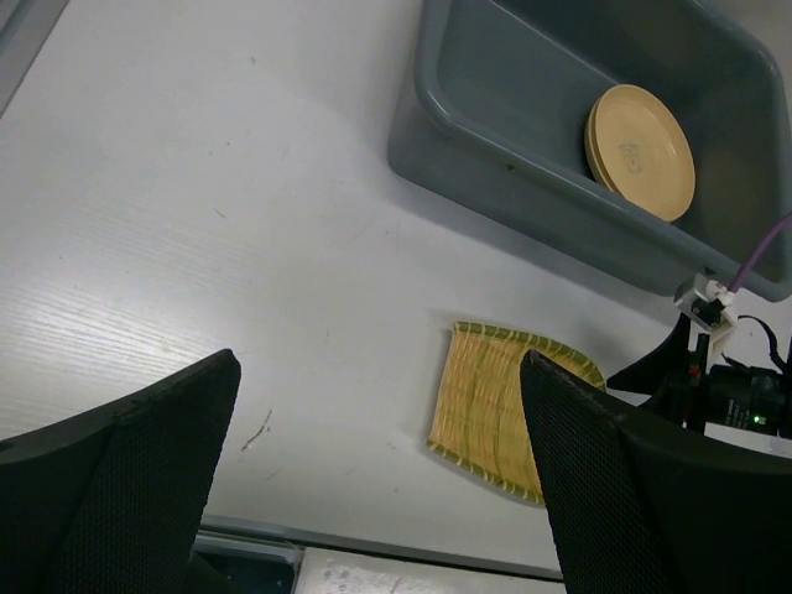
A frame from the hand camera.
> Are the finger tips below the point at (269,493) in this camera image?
no
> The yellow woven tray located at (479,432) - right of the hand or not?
yes
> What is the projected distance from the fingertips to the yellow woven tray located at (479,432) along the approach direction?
124 millimeters
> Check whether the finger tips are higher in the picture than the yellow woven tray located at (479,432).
yes
